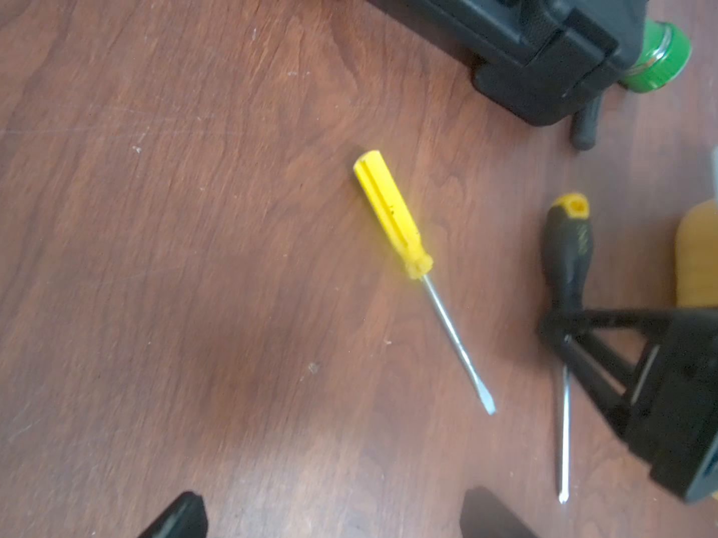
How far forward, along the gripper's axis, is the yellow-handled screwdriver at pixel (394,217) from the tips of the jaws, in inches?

4.8 in.

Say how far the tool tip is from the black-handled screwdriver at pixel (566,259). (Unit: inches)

Distance is 8.2 in.

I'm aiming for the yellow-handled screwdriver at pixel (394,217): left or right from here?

I'm going with right.

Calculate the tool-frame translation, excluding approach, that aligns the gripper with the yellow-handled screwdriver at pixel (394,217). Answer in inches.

It's 1.2 in right and 1.8 in up.

